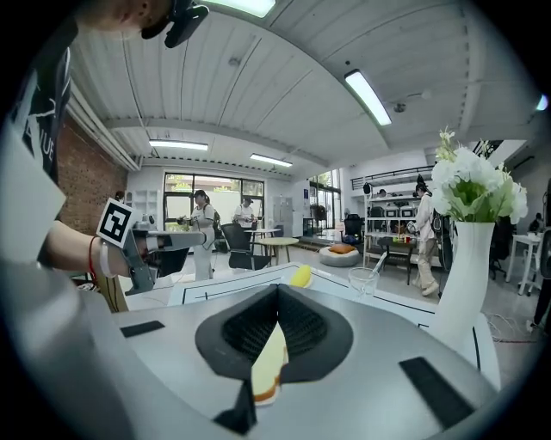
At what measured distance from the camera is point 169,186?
334.5 centimetres

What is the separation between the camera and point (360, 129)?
2.115 meters

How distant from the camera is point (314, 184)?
5.595m

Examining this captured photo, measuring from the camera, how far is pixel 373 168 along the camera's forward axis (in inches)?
215.12

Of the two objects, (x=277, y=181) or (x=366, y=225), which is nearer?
(x=366, y=225)

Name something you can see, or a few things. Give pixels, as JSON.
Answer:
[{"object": "bread", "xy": [270, 360]}]

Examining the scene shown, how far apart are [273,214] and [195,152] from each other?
10.404 ft

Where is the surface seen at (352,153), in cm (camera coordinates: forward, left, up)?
(317.7, -212.7, 194.9)

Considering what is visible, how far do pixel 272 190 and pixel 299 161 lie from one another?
1568 mm

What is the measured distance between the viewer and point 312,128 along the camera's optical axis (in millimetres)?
2314

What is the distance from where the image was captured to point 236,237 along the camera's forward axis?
6.227 feet

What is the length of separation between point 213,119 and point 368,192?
355.9 cm

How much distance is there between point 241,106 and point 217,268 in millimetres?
3371

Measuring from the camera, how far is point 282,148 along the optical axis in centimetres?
299.4

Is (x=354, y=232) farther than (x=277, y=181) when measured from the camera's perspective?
No

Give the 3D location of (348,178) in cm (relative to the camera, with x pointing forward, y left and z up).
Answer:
(576.2, -343.5, 211.1)

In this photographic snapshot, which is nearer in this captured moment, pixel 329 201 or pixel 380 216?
pixel 380 216

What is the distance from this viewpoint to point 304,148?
3154 mm
